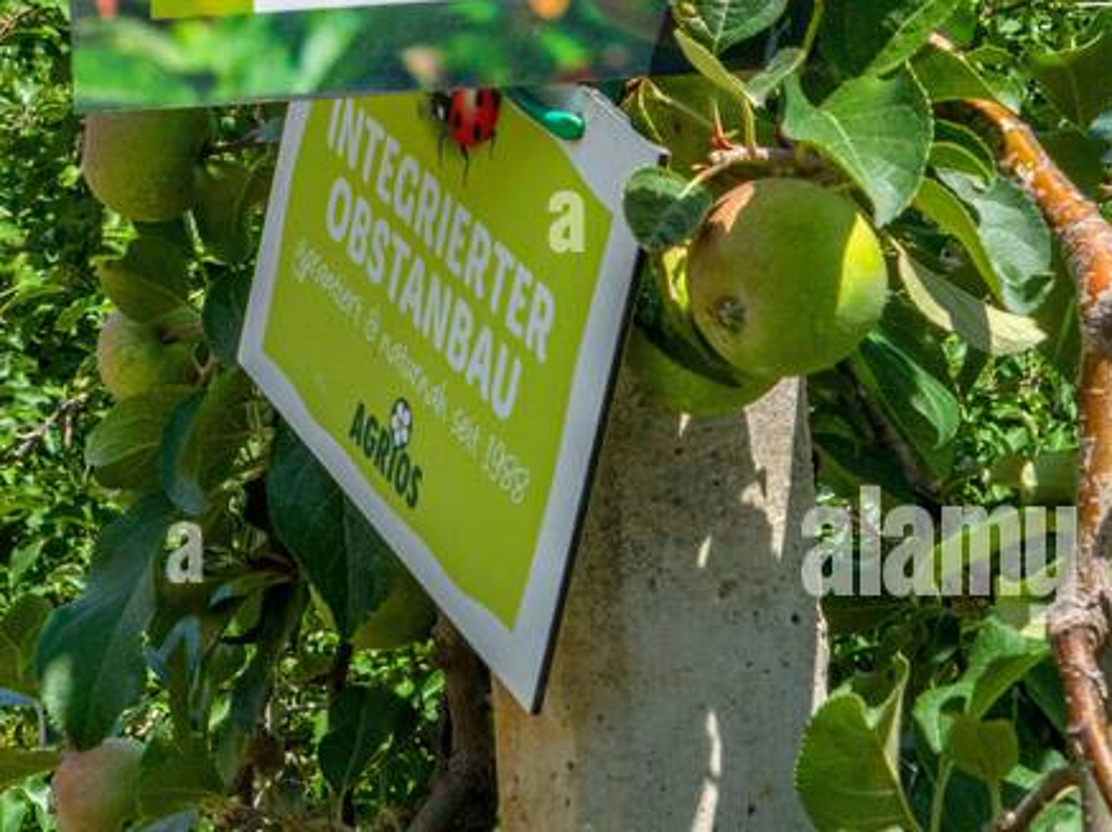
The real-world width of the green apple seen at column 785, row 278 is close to 5.6 centimeters.
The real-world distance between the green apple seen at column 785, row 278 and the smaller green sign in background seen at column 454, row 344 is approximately 17.7 centimeters.
